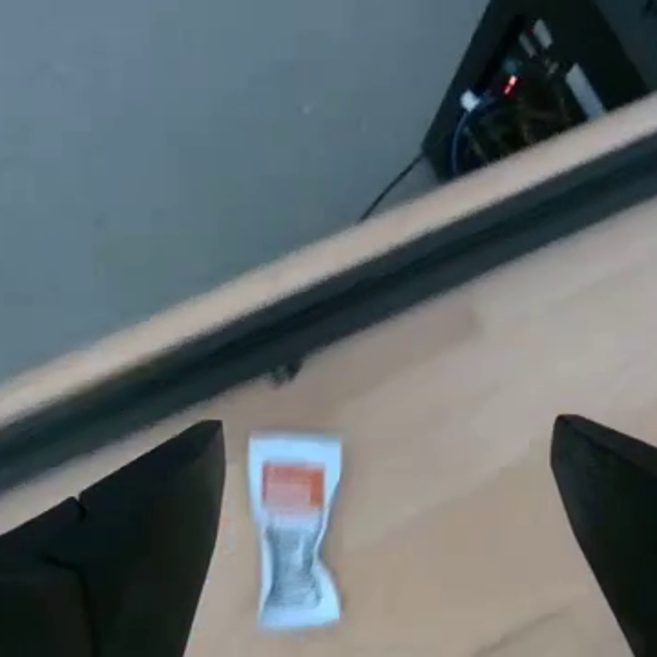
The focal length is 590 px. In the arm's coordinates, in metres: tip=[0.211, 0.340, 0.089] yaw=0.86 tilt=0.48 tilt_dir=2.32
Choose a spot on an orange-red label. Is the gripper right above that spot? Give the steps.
Orange-red label: at (294, 480)
Where the gripper would land: (345, 424)
Gap right in the picture ≈ -0.017 m
Gap up in the picture ≈ -0.019 m
Picture right, in the arm's axes = (cos(yaw), sin(yaw)) = (cos(0.86), sin(0.86)) = (0.652, 0.758)
Picture up, in the arm's axes = (-sin(yaw), cos(yaw)) = (-0.758, 0.652)
Move = gap right * picture right + gap up * picture up = -0.017 * (0.652, 0.758) + (-0.019) * (-0.758, 0.652) = (0.003, -0.025) m
Goal = tip + move = (0.211, 0.340) + (0.003, -0.025) = (0.214, 0.315) m
Distance to move = sqrt(0.003^2 + (-0.025)^2) = 0.025 m
Lined up (within 0.02 m)? 0.025 >= 0.02, so no
